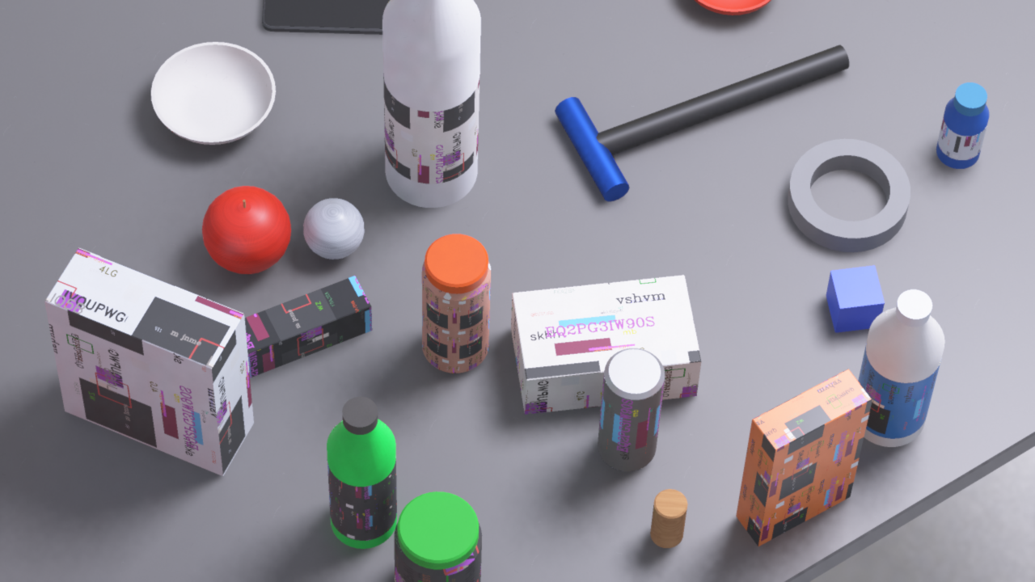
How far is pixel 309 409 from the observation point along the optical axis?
2.930 meters

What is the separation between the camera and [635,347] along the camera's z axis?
9.521 ft

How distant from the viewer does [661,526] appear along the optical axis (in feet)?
9.284

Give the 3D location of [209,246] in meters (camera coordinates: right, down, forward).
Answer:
(-0.283, -0.041, 2.969)

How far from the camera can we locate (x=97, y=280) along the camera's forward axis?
9.115ft

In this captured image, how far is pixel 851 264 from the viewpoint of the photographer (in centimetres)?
302.9

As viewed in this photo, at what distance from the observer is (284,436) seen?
2.914 metres

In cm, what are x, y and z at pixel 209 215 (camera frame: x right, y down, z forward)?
(-28.4, -7.0, 296.8)

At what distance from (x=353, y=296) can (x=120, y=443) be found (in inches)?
9.83

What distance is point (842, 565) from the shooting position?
3773 mm

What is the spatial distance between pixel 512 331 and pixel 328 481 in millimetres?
267

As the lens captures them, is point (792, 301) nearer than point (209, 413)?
No

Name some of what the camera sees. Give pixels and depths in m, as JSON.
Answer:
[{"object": "box", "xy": [594, 331], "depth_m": 2.910}, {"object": "bottle", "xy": [901, 369], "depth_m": 2.812}]

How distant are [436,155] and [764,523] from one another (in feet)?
1.526

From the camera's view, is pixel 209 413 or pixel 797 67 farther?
pixel 797 67

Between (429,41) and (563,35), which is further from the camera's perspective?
(563,35)

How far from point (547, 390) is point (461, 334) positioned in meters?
0.093

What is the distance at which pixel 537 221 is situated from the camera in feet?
9.997
